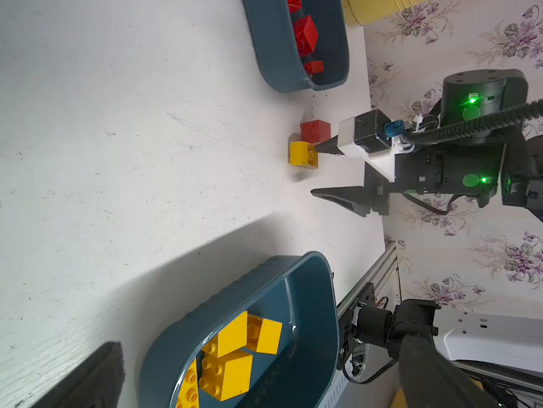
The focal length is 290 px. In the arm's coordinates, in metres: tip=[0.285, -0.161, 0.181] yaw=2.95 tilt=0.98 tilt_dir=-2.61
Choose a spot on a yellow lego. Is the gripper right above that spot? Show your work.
Yellow lego: pixel (226, 371)
Going straight down, the gripper lands at: (80, 287)
Error right in the image: about 0.115 m
Error up in the image: about -0.086 m
Image right, in the arm's axes = (cos(yaw), sin(yaw)) = (cos(2.95), sin(2.95)) = (-0.982, 0.190)
Image up, in the arm's axes = (-sin(yaw), cos(yaw)) = (-0.190, -0.982)
Move = error right * image right + error up * image up = 0.115 * (-0.982, 0.190) + (-0.086) * (-0.190, -0.982) = (-0.097, 0.106) m
New position = tip + move = (0.285, -0.161) + (-0.097, 0.106) = (0.188, -0.055) m
Distance to move = sqrt((-0.097)^2 + 0.106^2) = 0.144 m
Lined up (within 0.02 m)? 0.144 >= 0.02, so no
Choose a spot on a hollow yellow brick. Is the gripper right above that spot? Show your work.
Hollow yellow brick: pixel (263, 329)
Going straight down, the gripper lands at: (80, 287)
Error right in the image: about 0.168 m
Error up in the image: about -0.063 m
Image right, in the arm's axes = (cos(yaw), sin(yaw)) = (cos(2.95), sin(2.95)) = (-0.982, 0.190)
Image up, in the arm's axes = (-sin(yaw), cos(yaw)) = (-0.190, -0.982)
Move = error right * image right + error up * image up = 0.168 * (-0.982, 0.190) + (-0.063) * (-0.190, -0.982) = (-0.153, 0.094) m
New position = tip + move = (0.285, -0.161) + (-0.153, 0.094) = (0.132, -0.067) m
Distance to move = sqrt((-0.153)^2 + 0.094^2) = 0.180 m
Lined up (within 0.02 m)? 0.180 >= 0.02, so no
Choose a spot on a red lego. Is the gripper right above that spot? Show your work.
Red lego: pixel (305, 30)
Going straight down, the gripper lands at: (80, 287)
Error right in the image: about 0.246 m
Error up in the image: about 0.293 m
Image right, in the arm's axes = (cos(yaw), sin(yaw)) = (cos(2.95), sin(2.95)) = (-0.982, 0.190)
Image up, in the arm's axes = (-sin(yaw), cos(yaw)) = (-0.190, -0.982)
Move = error right * image right + error up * image up = 0.246 * (-0.982, 0.190) + 0.293 * (-0.190, -0.982) = (-0.297, -0.241) m
New position = tip + move = (0.285, -0.161) + (-0.297, -0.241) = (-0.012, -0.402) m
Distance to move = sqrt((-0.297)^2 + (-0.241)^2) = 0.382 m
Lined up (within 0.02 m)? 0.382 >= 0.02, so no
